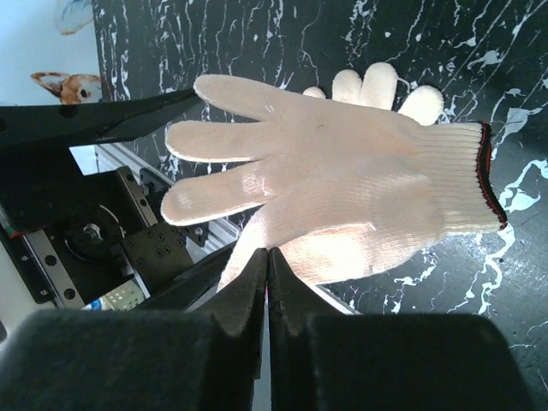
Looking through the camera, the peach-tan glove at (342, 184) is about 17.8 cm away.
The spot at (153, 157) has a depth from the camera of 61.3 cm.
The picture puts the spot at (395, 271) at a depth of 35.0 cm.
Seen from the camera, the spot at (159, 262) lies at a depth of 22.2 cm.
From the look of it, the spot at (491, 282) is 28.9 cm from the camera.
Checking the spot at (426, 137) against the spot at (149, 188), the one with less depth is the spot at (426, 137).
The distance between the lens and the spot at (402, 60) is 28.0 cm.
